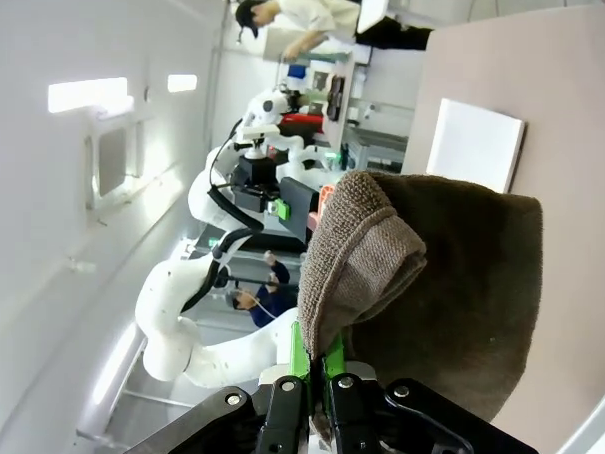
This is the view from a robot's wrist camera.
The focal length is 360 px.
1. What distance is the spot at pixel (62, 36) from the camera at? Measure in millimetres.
1663
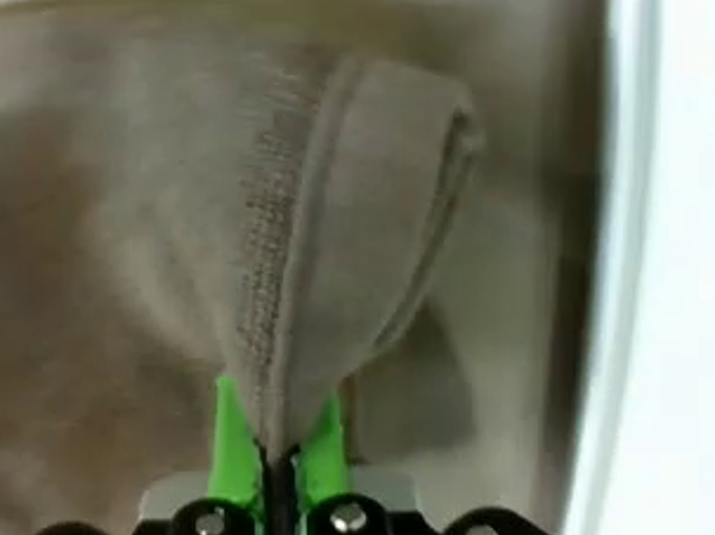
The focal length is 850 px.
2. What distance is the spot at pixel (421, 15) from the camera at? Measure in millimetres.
180
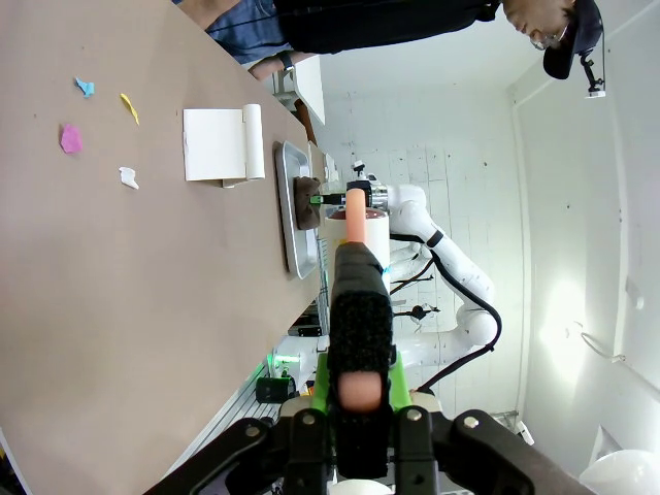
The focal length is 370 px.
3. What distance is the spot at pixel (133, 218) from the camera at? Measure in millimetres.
361
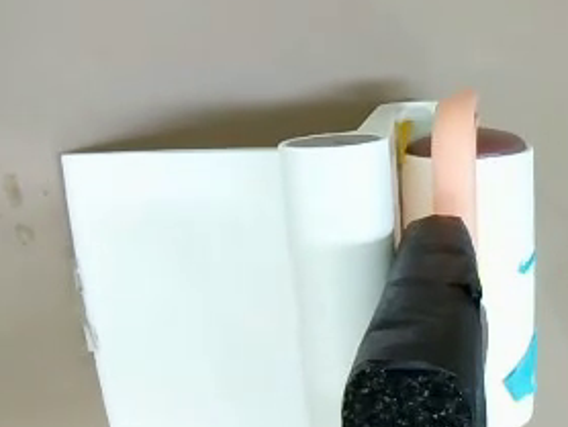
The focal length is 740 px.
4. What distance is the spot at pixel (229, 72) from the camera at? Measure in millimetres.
247
